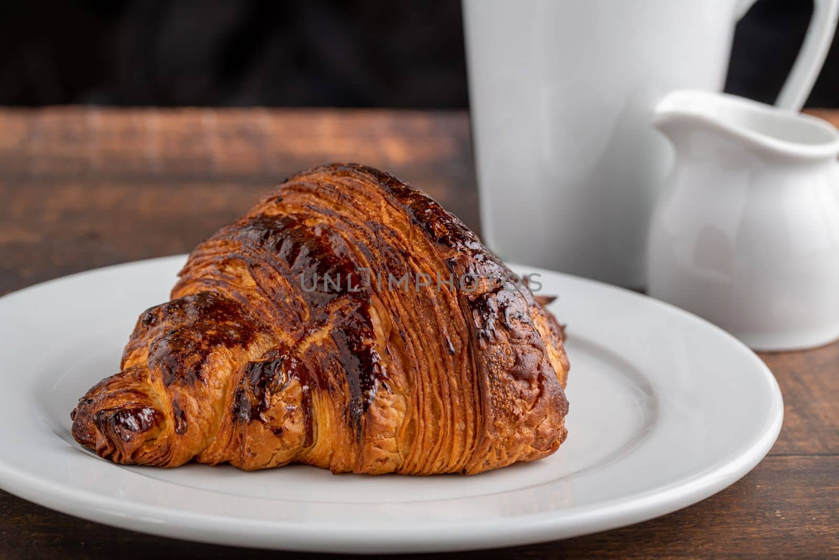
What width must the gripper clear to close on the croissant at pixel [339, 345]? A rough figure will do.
8 cm.
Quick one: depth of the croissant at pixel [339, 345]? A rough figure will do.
37 cm.
